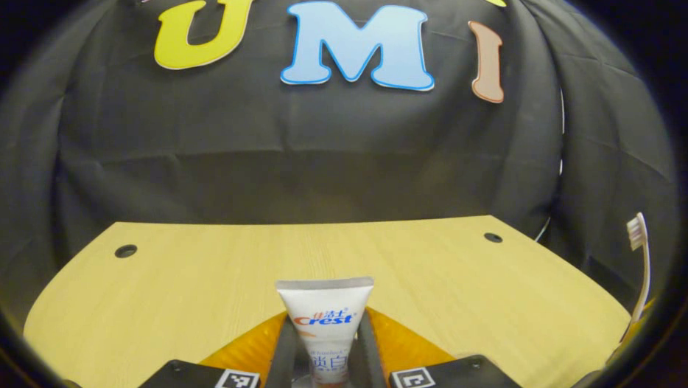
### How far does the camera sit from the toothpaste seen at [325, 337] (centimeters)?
~10.4 cm.

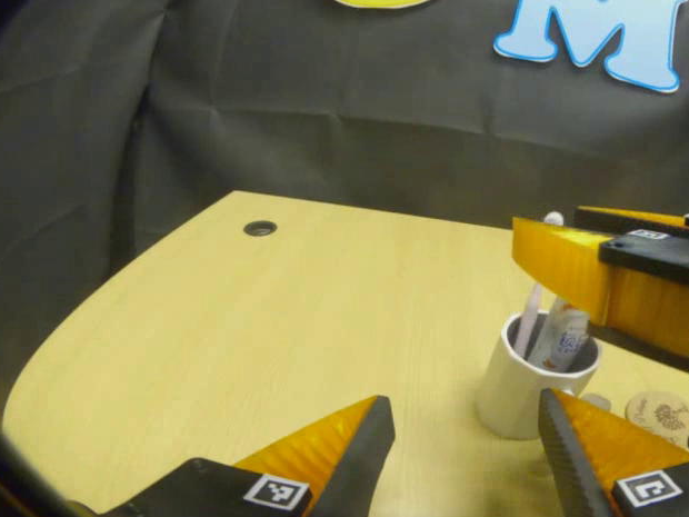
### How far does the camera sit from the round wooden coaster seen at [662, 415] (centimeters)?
~23.5 cm.

